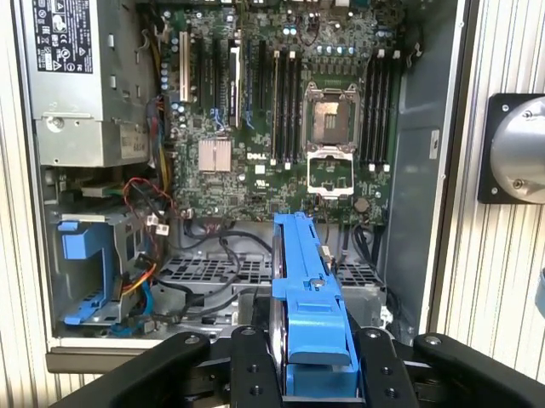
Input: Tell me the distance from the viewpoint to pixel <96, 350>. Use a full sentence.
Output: The camera is separated from pixel <96, 350> by 35.5 cm.
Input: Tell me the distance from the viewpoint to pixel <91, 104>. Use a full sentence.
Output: The camera is separated from pixel <91, 104> by 31.7 cm.
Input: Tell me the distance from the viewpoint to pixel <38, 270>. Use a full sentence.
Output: The camera is separated from pixel <38, 270> by 34.5 cm.
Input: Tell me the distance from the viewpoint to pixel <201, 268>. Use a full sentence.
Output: The camera is separated from pixel <201, 268> by 47.7 cm.
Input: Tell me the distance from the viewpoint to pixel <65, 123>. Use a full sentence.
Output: The camera is separated from pixel <65, 123> by 32.0 cm.
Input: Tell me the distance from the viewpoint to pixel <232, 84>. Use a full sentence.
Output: The camera is separated from pixel <232, 84> by 38.9 cm.
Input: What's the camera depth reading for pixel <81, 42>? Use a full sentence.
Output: Looking through the camera, pixel <81, 42> is about 30.6 cm away.
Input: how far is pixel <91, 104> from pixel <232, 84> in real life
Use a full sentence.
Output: The distance separating pixel <232, 84> and pixel <91, 104> is roughly 15.2 cm.
